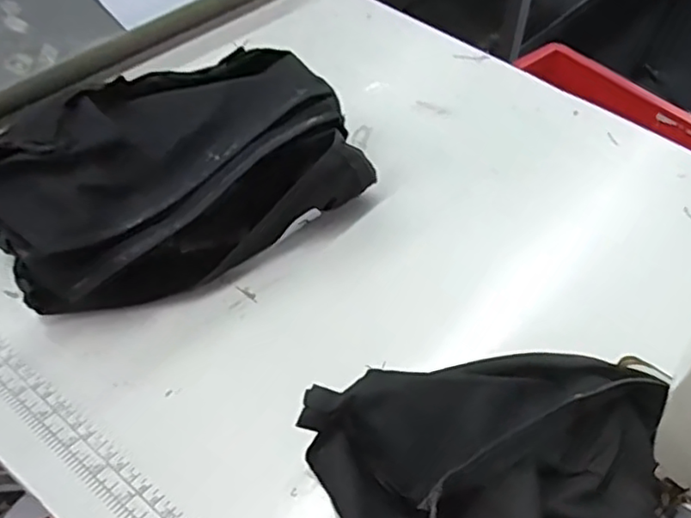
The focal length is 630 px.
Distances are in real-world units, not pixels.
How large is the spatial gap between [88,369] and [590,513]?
30.9 centimetres

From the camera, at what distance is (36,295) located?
16.53 inches

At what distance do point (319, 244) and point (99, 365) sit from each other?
16.4 centimetres

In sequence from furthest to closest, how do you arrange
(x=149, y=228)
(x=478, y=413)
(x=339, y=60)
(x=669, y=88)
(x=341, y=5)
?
(x=669, y=88) > (x=341, y=5) > (x=339, y=60) > (x=149, y=228) > (x=478, y=413)

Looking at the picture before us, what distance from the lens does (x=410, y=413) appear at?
0.34 meters

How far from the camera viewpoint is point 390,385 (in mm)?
344

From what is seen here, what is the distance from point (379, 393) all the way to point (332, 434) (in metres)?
0.03

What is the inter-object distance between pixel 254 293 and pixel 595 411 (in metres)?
0.23

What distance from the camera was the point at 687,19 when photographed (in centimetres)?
191.2

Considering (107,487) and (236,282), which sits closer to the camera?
(107,487)

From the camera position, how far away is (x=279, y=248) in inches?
18.14

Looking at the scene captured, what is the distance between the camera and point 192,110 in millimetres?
474

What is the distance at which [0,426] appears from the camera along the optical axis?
0.38m

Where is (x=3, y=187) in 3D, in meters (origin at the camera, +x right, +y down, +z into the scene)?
(-0.203, -0.042, 0.411)

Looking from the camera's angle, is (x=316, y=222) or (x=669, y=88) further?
(x=669, y=88)

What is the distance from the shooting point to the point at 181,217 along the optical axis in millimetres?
424

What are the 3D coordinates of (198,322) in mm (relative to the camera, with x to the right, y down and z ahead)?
(-94, 42, 424)

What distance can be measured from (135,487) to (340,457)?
0.376ft

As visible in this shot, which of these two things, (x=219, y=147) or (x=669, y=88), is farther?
(x=669, y=88)

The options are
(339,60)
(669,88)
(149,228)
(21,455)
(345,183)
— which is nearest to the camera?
(21,455)

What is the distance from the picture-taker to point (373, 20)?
684 mm

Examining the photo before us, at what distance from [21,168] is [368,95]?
29.7cm

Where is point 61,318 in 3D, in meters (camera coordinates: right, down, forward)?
(-0.180, 0.039, 0.430)
